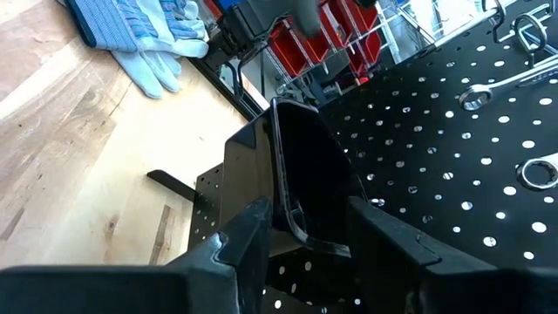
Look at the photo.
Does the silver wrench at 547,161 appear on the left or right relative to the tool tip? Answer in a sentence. To bring the tool in line with the silver wrench at 547,161, nudge it right.
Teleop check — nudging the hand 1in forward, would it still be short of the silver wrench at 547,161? Yep
